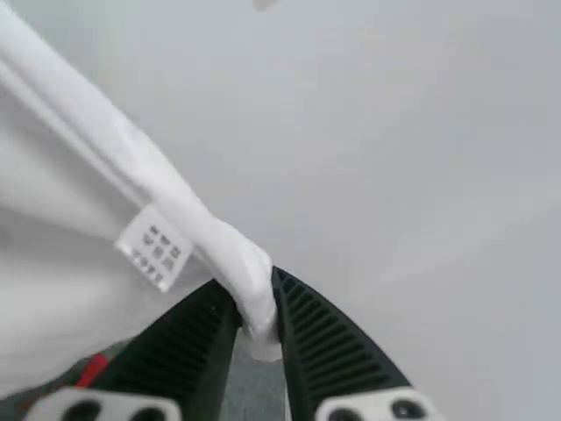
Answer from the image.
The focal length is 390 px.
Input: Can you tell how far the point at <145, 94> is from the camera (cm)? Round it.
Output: approx. 53 centimeters
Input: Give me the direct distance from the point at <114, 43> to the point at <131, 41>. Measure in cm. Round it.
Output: approx. 2 centimeters
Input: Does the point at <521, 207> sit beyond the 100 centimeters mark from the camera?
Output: no
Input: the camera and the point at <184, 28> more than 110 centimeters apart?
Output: no
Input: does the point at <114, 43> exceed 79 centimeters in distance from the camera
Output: no
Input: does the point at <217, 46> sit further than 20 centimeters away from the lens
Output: yes
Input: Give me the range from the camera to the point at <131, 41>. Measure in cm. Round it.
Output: approx. 49 centimeters
